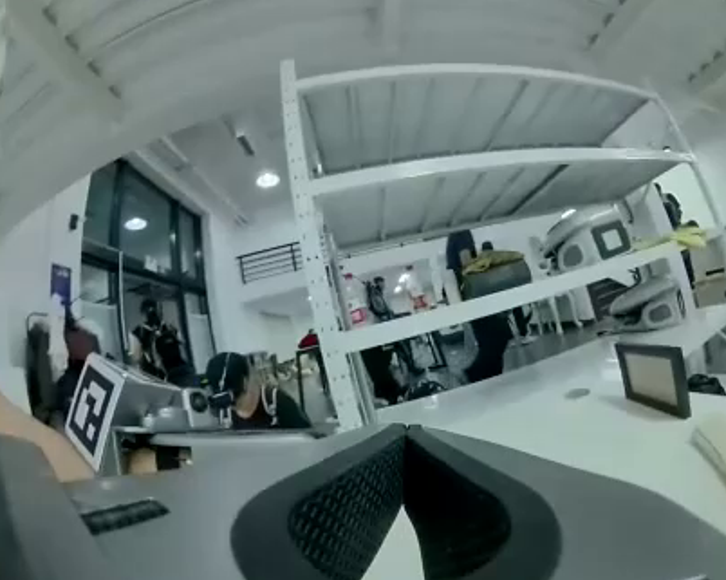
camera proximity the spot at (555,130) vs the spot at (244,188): spot at (555,130)
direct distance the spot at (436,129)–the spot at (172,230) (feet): 19.3
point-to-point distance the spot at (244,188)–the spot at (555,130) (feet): 21.0
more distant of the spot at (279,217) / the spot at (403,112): spot at (279,217)
